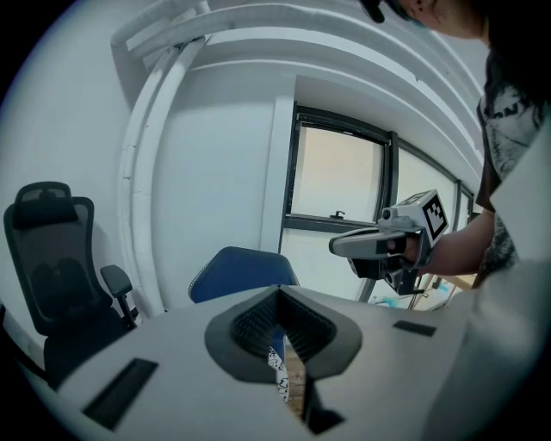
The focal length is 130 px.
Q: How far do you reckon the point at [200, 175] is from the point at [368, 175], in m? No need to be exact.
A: The real-world distance between the point at [200, 175] and the point at [368, 175] is approximately 1.25 m.
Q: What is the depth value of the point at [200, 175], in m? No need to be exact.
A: From the viewpoint of this photo, the point at [200, 175] is 0.62 m away.
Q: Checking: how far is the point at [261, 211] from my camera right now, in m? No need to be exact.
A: Relative to the camera, the point at [261, 211] sits at a depth of 0.65 m.
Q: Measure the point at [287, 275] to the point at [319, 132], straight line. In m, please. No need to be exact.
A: The vector from the point at [287, 275] to the point at [319, 132] has a length of 1.04 m.
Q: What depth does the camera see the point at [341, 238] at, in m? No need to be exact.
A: The photo places the point at [341, 238] at a depth of 0.18 m.
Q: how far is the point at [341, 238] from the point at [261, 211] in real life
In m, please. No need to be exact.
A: A straight line from the point at [261, 211] to the point at [341, 238] would be 0.50 m long.
